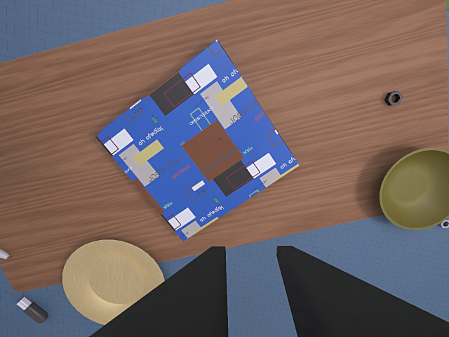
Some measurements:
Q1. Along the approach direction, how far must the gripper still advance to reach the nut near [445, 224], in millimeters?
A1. About 249 mm along the axis.

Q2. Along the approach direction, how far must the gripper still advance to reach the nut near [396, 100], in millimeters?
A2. About 251 mm along the axis.

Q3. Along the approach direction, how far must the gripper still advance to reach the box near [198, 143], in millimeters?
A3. About 235 mm along the axis.

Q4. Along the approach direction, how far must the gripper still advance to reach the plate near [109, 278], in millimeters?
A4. About 250 mm along the axis.

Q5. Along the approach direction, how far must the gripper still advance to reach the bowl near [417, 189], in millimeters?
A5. About 249 mm along the axis.

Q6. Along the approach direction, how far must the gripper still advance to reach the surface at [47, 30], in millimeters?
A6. About 262 mm along the axis.

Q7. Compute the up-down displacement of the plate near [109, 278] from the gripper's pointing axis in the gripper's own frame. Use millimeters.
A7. 215 mm down.

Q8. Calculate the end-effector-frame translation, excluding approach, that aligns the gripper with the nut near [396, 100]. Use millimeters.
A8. Jog 211 mm right and 48 mm up.

